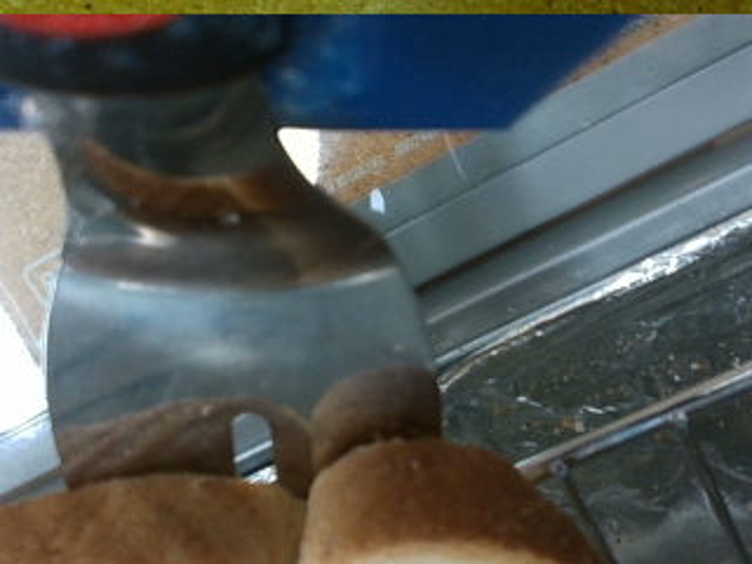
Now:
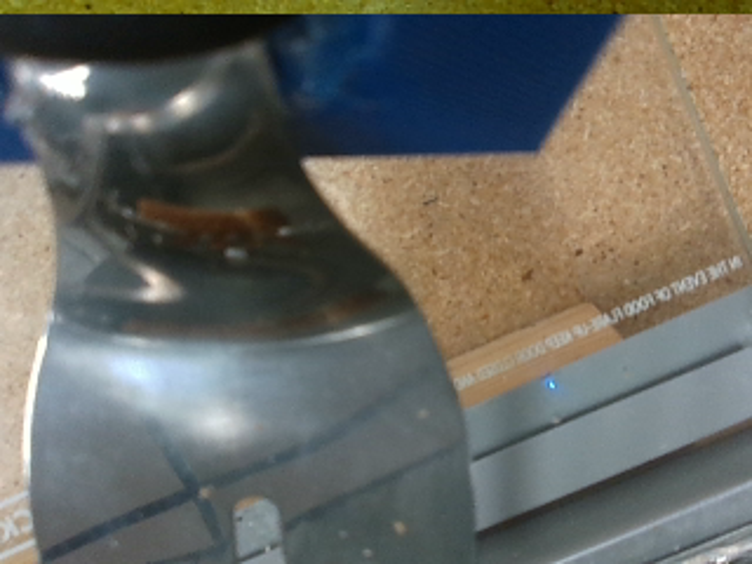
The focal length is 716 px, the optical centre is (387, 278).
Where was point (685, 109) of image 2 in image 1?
out of view
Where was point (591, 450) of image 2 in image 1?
[621, 148]
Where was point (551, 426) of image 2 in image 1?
[583, 130]
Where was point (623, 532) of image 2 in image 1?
[652, 212]
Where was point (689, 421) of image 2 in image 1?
[714, 113]
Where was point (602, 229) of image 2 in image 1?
out of view
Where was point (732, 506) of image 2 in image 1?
out of view
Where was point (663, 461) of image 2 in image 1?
[689, 154]
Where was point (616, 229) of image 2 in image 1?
out of view
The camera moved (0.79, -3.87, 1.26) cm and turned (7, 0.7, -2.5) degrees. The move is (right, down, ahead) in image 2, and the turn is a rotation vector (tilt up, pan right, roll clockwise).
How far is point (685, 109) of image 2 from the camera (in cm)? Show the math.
In image 1: out of view, so can't triangulate
Estimated depth ~ 18.7 cm
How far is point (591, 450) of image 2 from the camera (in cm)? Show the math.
In image 1: (621, 148)
Lens distortion: small
Without the rotation = (621, 148) rotated by (-7, -0.7, 2.5) degrees = (612, 247)
Disparity in y = 247 - 450 = -203 px
Pixels from centre = 247 - 278 = -31 px
Depth = (focal length * move down - pixels from centre * move ahead) / disparity = (716 * (-3.87) - (-31) * 1.26) / (-203) = (-2770.92 - (-39.06)) / (-203) = -2731.86 / (-203) = 13.5 cm
